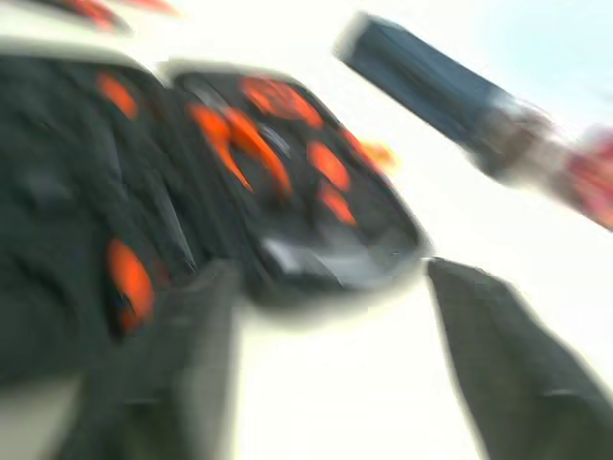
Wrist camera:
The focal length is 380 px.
Operator: distance camera the point at (54, 309)
Robot: 167mm
Operator: How much distance separates the camera from the point at (260, 228)?
Robot: 238mm
Operator: How far away from the viewer does the point at (194, 294) sit?
Robot: 77mm
Operator: distance camera the point at (261, 140)
Robot: 294mm
Operator: What's the depth to the point at (499, 315)?
Robot: 69mm
